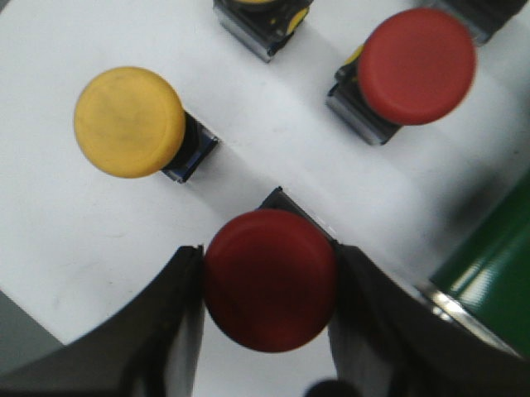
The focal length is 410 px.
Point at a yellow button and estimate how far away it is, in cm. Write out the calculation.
Pixel: (129, 119)
Edge pixels: (74, 122), (185, 122)
Span in pixels = 185 - 74 = 111 px
True span ~ 3.8 cm
Distance = focal length * true span / span in pixels = 410 * 3.8 / 111 = 14.0 cm
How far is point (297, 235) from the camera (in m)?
0.111
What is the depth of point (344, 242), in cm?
21.2
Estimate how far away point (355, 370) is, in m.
0.098
